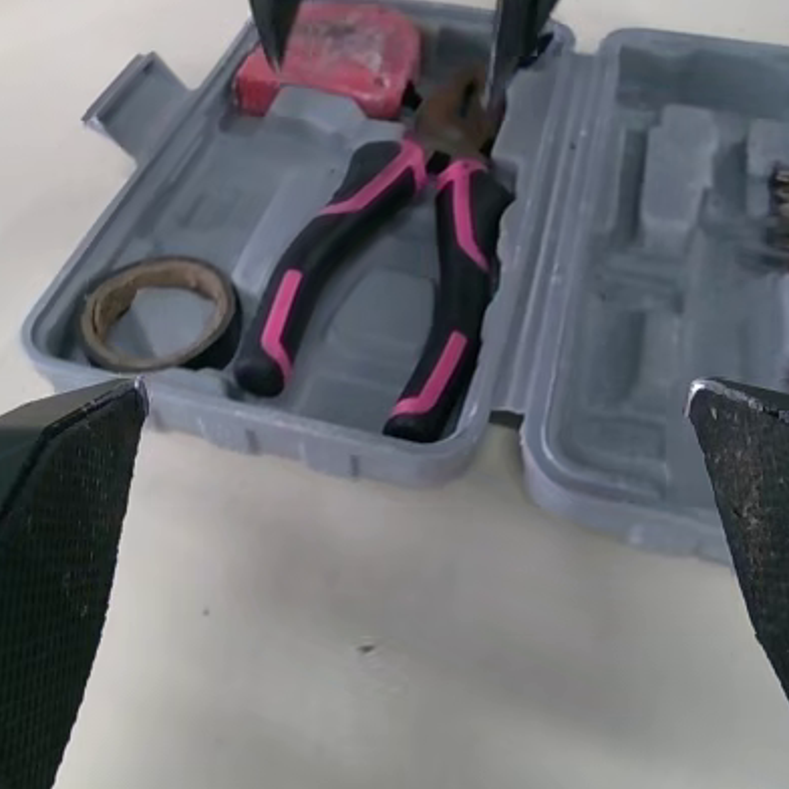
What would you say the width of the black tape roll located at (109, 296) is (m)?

Around 0.044 m.

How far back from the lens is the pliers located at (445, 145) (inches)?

Around 10.0 in.

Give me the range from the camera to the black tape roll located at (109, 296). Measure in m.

Around 0.219 m.

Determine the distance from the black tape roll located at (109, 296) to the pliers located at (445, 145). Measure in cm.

Around 11.6 cm.

